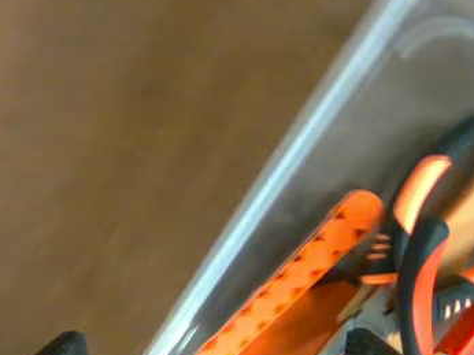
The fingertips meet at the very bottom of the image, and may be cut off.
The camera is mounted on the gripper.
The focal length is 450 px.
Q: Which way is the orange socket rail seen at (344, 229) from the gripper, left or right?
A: right
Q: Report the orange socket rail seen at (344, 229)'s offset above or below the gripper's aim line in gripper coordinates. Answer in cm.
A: down by 3.2
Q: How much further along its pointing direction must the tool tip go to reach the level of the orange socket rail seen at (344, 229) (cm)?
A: 10.8
